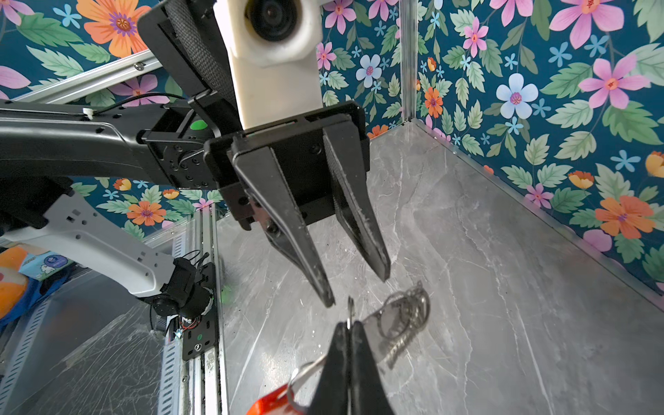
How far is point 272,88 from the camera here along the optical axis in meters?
0.132

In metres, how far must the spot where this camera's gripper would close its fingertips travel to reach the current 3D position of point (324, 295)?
0.017

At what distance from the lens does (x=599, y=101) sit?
0.369 metres

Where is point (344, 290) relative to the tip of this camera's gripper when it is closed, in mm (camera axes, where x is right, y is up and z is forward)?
(-5, -129, 400)

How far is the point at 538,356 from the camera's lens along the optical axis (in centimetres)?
36.7

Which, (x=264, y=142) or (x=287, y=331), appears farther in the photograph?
(x=287, y=331)

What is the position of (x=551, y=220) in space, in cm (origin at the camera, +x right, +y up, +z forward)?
(44.0, -4.0, 50.8)

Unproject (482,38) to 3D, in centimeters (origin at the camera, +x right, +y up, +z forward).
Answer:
(28.7, 32.3, 49.8)

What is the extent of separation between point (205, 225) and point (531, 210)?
86.0 centimetres

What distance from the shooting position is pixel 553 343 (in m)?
0.373

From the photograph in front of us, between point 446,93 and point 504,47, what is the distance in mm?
200

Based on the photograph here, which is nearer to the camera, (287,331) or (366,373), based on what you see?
(366,373)

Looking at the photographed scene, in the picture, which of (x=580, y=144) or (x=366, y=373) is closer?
(x=366, y=373)

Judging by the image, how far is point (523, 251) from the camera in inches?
18.51

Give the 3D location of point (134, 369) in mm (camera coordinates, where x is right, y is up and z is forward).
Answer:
(-439, -323, 478)

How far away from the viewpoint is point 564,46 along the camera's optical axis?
0.381 metres

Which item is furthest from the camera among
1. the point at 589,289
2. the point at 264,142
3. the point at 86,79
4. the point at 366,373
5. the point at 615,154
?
the point at 86,79

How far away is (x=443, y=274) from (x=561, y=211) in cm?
28.5

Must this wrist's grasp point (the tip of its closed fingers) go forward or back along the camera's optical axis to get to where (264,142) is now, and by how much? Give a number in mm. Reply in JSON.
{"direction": "forward", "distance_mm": 33}

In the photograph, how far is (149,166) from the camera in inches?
8.05

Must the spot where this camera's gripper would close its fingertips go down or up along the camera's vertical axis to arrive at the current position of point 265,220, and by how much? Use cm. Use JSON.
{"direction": "up", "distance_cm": 3.9}

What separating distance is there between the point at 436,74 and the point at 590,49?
352 millimetres

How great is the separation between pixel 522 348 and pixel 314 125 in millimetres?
468

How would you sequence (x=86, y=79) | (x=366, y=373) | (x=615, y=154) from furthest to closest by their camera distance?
(x=86, y=79) > (x=615, y=154) > (x=366, y=373)

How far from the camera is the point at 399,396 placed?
373mm

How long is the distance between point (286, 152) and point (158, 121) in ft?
0.522

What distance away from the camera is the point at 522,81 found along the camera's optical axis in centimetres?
46.4
